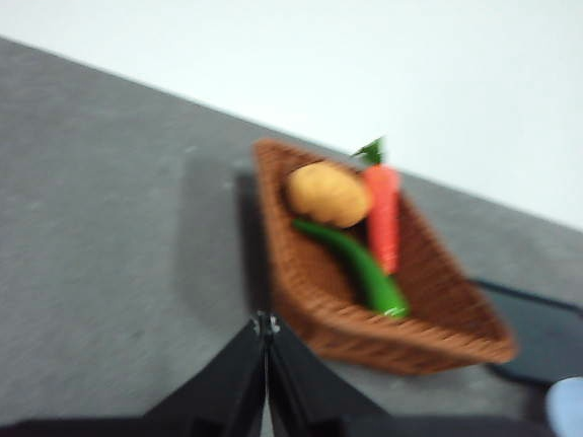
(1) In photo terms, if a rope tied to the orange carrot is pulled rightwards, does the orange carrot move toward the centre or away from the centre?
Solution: away from the centre
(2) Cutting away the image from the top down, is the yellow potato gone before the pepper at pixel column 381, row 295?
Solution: yes
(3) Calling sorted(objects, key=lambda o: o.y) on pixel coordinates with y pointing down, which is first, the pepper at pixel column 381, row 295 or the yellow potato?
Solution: the yellow potato
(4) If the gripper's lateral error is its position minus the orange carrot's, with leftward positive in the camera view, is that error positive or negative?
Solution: positive
